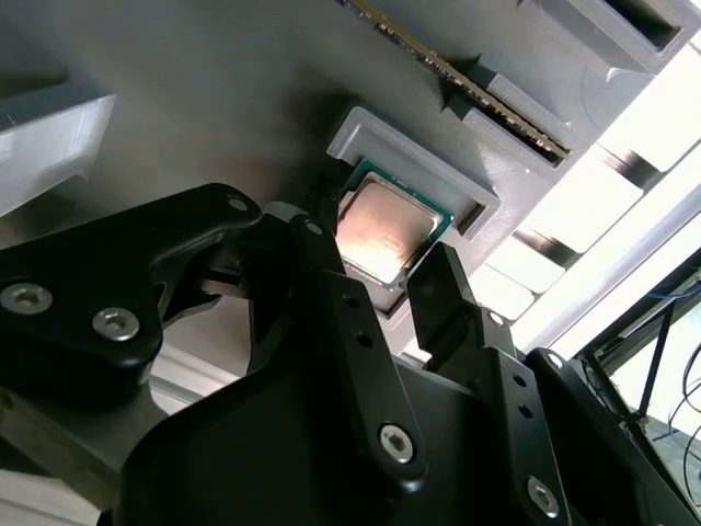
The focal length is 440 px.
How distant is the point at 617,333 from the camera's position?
101.5 centimetres

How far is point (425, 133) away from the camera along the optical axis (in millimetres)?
144

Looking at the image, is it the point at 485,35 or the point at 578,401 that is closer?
the point at 578,401

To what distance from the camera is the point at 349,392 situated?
70 mm

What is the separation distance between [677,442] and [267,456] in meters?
1.816

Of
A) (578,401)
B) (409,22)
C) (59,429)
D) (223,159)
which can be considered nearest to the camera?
(59,429)

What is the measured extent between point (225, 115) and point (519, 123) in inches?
3.61

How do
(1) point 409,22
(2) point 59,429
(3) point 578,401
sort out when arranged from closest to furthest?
(2) point 59,429 < (3) point 578,401 < (1) point 409,22

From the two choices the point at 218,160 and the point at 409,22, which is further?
the point at 218,160

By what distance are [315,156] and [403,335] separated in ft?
0.284

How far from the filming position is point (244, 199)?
115mm

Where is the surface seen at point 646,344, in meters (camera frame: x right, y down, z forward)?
(0.750, 0.215, 1.082)

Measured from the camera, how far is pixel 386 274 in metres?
0.156

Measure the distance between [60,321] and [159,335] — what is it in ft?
0.046

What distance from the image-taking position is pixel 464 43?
130mm

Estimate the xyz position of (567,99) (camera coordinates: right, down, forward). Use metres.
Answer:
(0.069, -0.051, 0.137)

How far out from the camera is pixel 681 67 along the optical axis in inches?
5.39

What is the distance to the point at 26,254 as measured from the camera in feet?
0.236

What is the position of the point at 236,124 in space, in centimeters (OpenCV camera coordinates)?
(-3.8, -4.5, 14.4)

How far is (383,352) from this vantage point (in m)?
0.083

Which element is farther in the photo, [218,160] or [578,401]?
[218,160]

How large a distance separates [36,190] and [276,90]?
7.9 cm

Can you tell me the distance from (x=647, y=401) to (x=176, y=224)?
1131 mm
